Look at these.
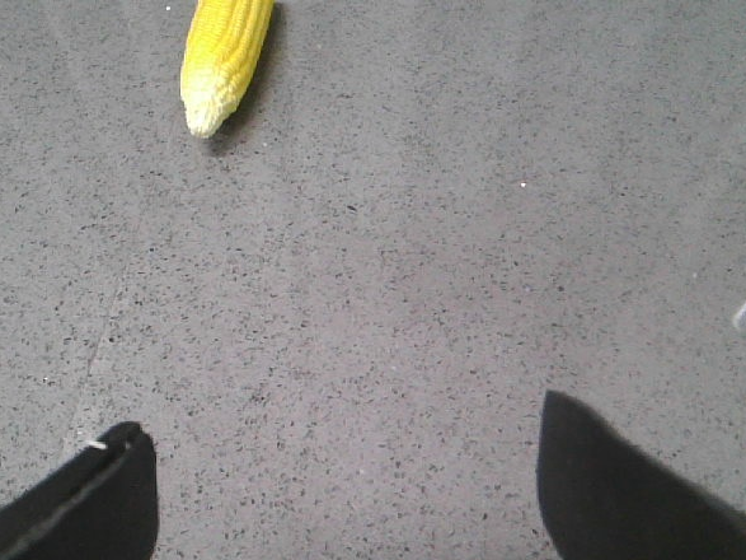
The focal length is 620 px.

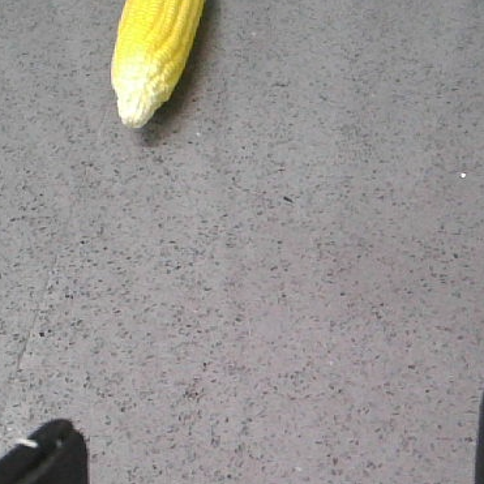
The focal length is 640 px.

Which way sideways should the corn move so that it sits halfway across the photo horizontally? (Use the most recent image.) right
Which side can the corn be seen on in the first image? left
